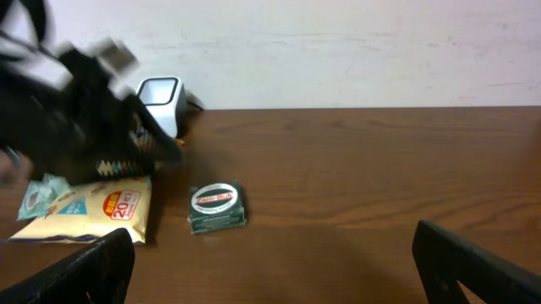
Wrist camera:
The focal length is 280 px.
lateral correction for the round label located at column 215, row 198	Left
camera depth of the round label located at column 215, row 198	13 inches
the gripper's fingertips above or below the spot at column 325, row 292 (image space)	Above
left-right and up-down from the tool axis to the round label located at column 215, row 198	Left by 3 inches and down by 5 inches
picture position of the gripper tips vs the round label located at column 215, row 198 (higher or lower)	Lower
